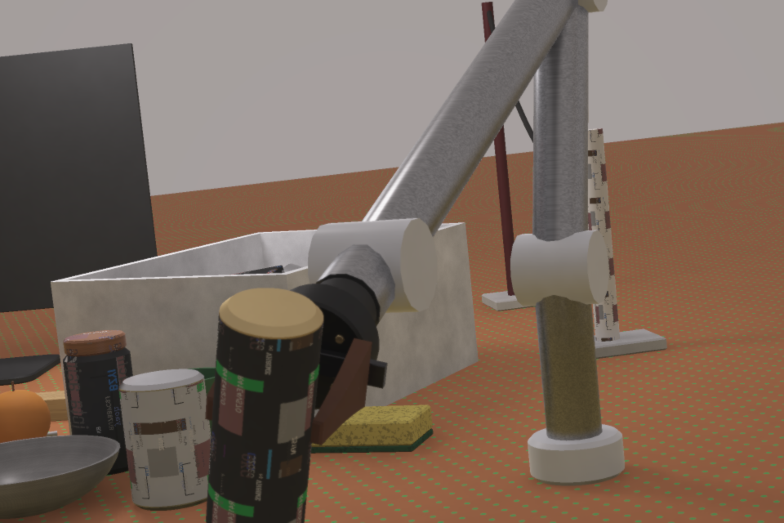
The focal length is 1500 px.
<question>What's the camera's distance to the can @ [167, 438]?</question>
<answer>4.2 ft</answer>
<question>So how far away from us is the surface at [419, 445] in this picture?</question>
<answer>4.7 ft</answer>
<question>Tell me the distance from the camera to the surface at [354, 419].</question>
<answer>4.7 ft</answer>
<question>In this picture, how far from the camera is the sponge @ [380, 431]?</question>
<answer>4.6 ft</answer>
